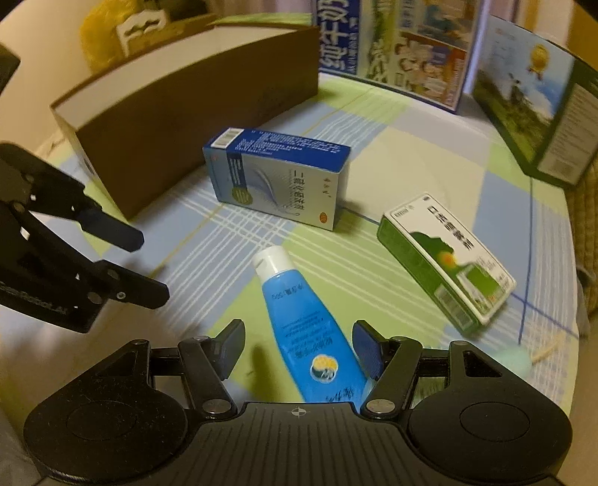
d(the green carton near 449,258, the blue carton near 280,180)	14.3 centimeters
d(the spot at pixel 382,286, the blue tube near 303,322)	7.3 centimeters
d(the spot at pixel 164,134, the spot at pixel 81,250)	15.4 centimeters
